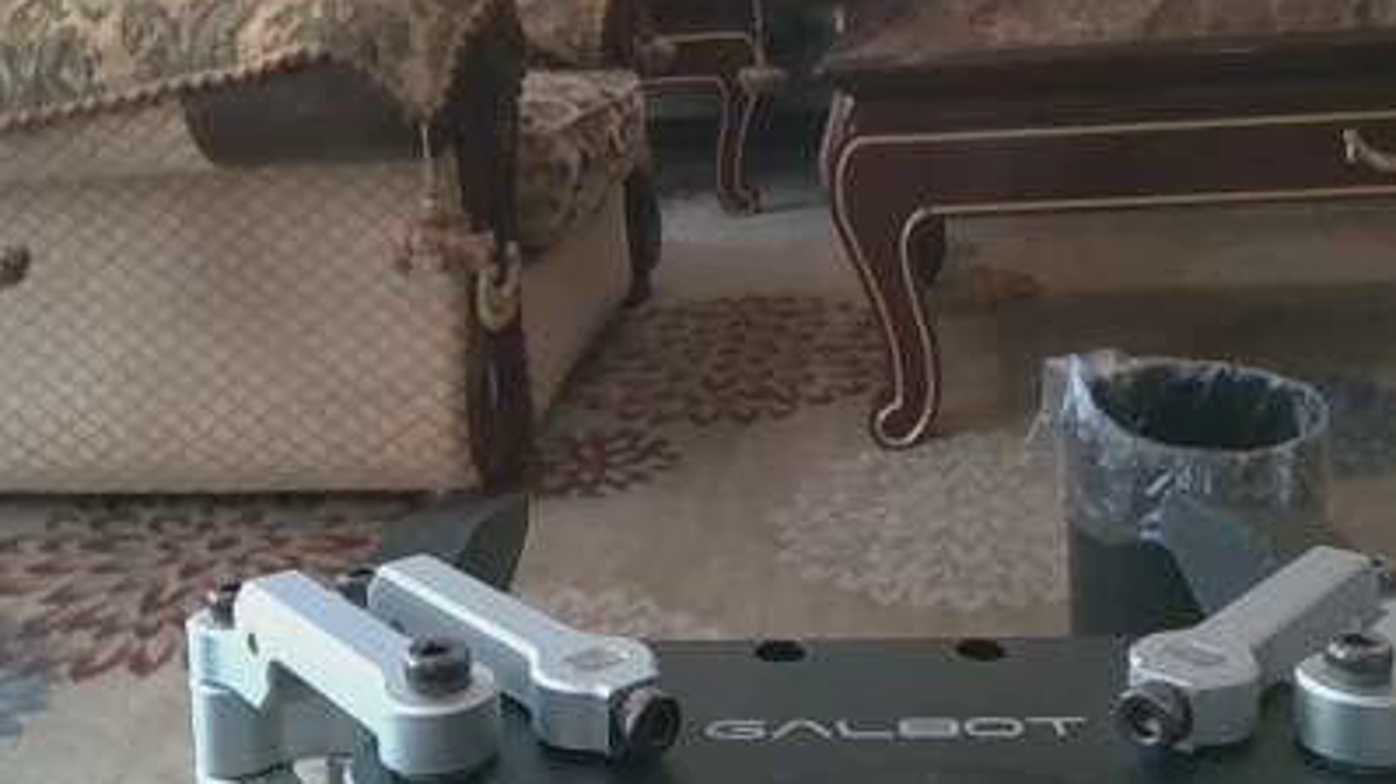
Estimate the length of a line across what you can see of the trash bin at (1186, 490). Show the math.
Real size ~ 20.5 cm
Endpoints: (1067, 494), (1325, 487)
Size in pixels = sqrt((1325 - 1067)**2 + (494 - 487)**2) = 258 px
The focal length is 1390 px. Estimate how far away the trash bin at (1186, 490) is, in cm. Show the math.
Depth = focal length * real size / size in pixels = 1390 * 20.5 / 258 = 110.4 cm
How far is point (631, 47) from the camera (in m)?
2.33
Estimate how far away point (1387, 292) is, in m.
2.24
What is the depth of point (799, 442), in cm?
182.5
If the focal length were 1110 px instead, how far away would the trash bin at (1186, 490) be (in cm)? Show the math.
Depth = focal length * real size / size in pixels = 1110 * 20.5 / 258 = 88.2 cm
